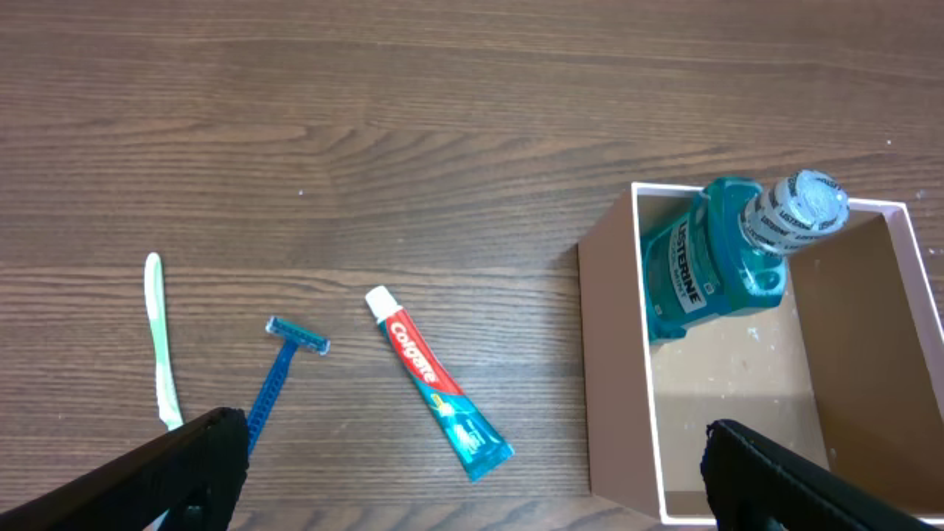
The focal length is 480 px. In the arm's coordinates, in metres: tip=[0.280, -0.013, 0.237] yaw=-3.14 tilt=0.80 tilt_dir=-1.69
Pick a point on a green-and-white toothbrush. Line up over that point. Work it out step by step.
Green-and-white toothbrush: pixel (168, 410)
Spot straight below the gripper: (427, 433)
Offset right in the image ≈ -0.166 m
Offset up in the image ≈ 0.012 m
Image right, in the arm's axes = (cos(yaw), sin(yaw)) = (cos(-3.14), sin(-3.14)) = (-1.000, -0.002)
Image up, in the arm's axes = (-sin(yaw), cos(yaw)) = (0.002, -1.000)
Move = offset right · image right + offset up · image up = -0.166 · (-1.000, -0.002) + 0.012 · (0.002, -1.000) = (0.166, -0.012) m
Target = tip + move = (0.280, -0.013) + (0.166, -0.012) = (0.446, -0.025) m
Length of the move = √(0.166² + (-0.012)²) = 0.166 m
Lined up before the move (within 0.02 m)? 0.166 ≥ 0.02, so no
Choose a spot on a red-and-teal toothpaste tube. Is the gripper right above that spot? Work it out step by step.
Red-and-teal toothpaste tube: pixel (483, 450)
Spot straight below the gripper: (427, 433)
Offset right in the image ≈ 0.036 m
Offset up in the image ≈ -0.010 m
Image right, in the arm's axes = (cos(yaw), sin(yaw)) = (cos(-3.14), sin(-3.14)) = (-1.000, -0.002)
Image up, in the arm's axes = (-sin(yaw), cos(yaw)) = (0.002, -1.000)
Move = offset right · image right + offset up · image up = 0.036 · (-1.000, -0.002) + (-0.010) · (0.002, -1.000) = (-0.036, 0.010) m
Target = tip + move = (0.280, -0.013) + (-0.036, 0.010) = (0.244, -0.003) m
Length of the move = √((-0.036)² + 0.010²) = 0.037 m
Lined up (within 0.02 m)? 0.037 ≥ 0.02, so no
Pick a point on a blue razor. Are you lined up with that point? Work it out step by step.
Blue razor: pixel (300, 338)
Spot straight below the gripper: (427, 433)
Offset right in the image ≈ -0.088 m
Offset up in the image ≈ 0.060 m
Image right, in the arm's axes = (cos(yaw), sin(yaw)) = (cos(-3.14), sin(-3.14)) = (-1.000, -0.002)
Image up, in the arm's axes = (-sin(yaw), cos(yaw)) = (0.002, -1.000)
Move = offset right · image right + offset up · image up = -0.088 · (-1.000, -0.002) + 0.060 · (0.002, -1.000) = (0.088, -0.060) m
Target = tip + move = (0.280, -0.013) + (0.088, -0.060) = (0.368, -0.073) m
Length of the move = √(0.088² + (-0.060)²) = 0.107 m
Lined up (within 0.02 m)? 0.107 ≥ 0.02, so no
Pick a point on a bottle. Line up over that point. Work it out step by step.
Bottle: pixel (716, 255)
Spot straight below the gripper: (427, 433)
Offset right in the image ≈ 0.143 m
Offset up in the image ≈ 0.091 m
Image right, in the arm's axes = (cos(yaw), sin(yaw)) = (cos(-3.14), sin(-3.14)) = (-1.000, -0.002)
Image up, in the arm's axes = (-sin(yaw), cos(yaw)) = (0.002, -1.000)
Move = offset right · image right + offset up · image up = 0.143 · (-1.000, -0.002) + 0.091 · (0.002, -1.000) = (-0.143, -0.091) m
Target = tip + move = (0.280, -0.013) + (-0.143, -0.091) = (0.137, -0.104) m
Length of the move = √((-0.143)² + (-0.091)²) = 0.169 m
Lined up before the move (within 0.02 m)? 0.169 ≥ 0.02, so no
